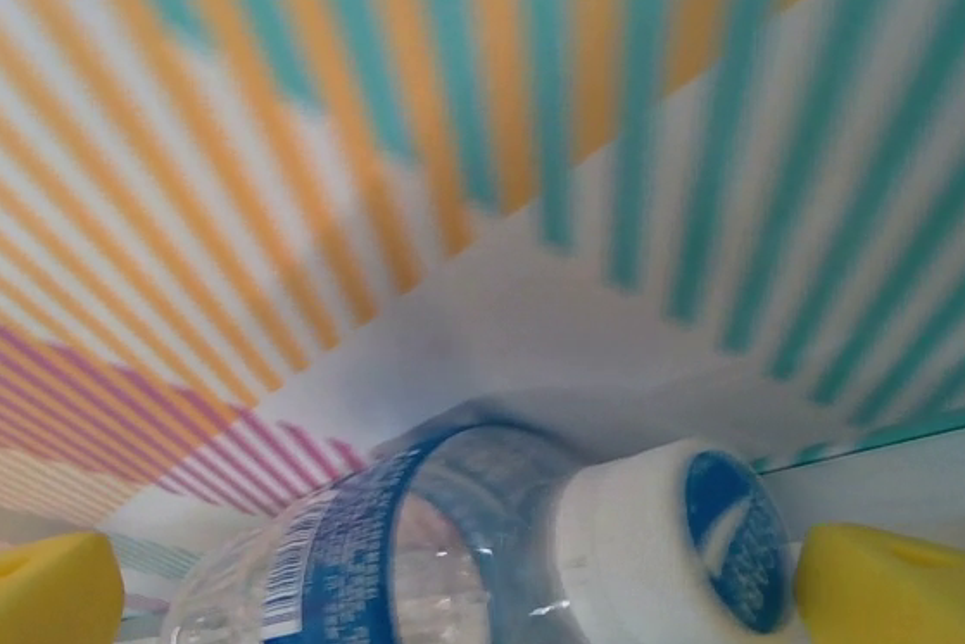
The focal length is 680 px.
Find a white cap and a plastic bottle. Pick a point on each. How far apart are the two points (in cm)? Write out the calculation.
White cap: at (668, 537), depth ~ 8.7 cm
Plastic bottle: at (484, 574), depth ~ 10.8 cm
Gap in the image plane ~ 2.6 cm
Depth gap = 10.8 - 8.7 = 2.1 cm
Total distance = sqrt(gap in the image plane**2 + depth gap**2) = sqrt(2.6**2 + 2.1**2) = 3.3 cm
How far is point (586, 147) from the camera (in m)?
0.075
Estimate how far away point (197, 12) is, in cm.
6.6
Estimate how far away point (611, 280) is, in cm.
9.4
